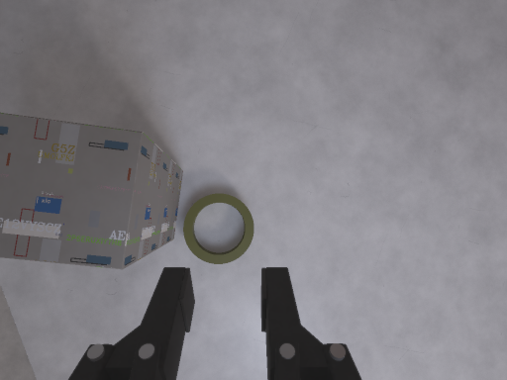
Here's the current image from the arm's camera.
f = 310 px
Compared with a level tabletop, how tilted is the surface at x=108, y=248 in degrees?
0°
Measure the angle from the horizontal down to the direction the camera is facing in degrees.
83°
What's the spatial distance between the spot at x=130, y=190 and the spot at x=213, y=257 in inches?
9.2 inches
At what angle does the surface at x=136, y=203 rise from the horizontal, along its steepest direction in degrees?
89°
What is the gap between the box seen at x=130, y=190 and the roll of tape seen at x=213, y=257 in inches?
0.6 inches
